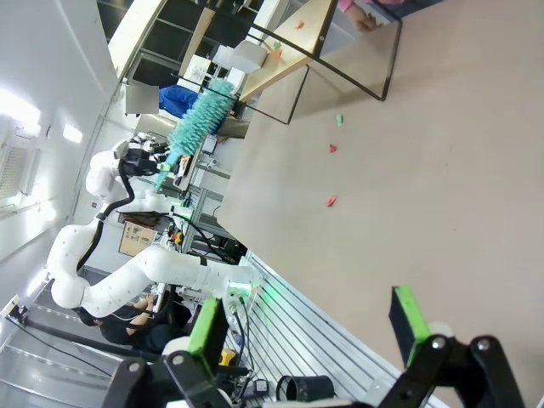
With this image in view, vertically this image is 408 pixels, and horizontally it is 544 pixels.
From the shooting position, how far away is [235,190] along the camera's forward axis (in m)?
1.082

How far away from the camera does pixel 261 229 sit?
0.788 m

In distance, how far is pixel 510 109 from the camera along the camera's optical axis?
0.268m

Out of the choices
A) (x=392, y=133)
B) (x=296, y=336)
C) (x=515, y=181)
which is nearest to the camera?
(x=515, y=181)

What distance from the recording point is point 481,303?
0.256 metres

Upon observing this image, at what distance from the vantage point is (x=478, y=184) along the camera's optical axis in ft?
0.974

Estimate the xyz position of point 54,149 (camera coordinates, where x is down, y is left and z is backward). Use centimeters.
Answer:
(-82.5, 272.1, -327.6)

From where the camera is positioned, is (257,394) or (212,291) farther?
(212,291)

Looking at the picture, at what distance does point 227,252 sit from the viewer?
2677 mm

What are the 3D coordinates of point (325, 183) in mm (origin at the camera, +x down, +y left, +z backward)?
(-59, -115, -592)

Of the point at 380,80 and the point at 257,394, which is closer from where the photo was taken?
the point at 380,80

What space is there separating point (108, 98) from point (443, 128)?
5.494 meters

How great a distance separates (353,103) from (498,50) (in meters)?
0.325

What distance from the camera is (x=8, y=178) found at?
230.1 cm

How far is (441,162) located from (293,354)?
22.85 inches

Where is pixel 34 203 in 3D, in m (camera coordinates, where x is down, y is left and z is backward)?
(-0.125, 2.972, -3.183)

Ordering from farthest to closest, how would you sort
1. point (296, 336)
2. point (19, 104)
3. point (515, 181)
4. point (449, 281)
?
point (19, 104)
point (296, 336)
point (449, 281)
point (515, 181)

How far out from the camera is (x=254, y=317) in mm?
970

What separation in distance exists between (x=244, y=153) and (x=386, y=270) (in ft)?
2.672

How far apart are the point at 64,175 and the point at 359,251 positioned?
485.5 centimetres

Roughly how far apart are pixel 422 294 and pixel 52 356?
4095mm

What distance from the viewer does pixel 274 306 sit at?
0.889m
